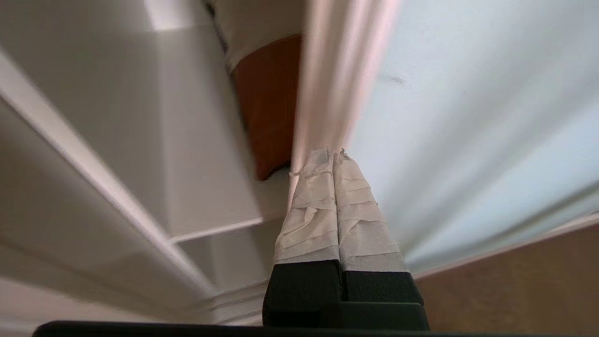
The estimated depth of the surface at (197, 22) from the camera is sixty-three centimetres.
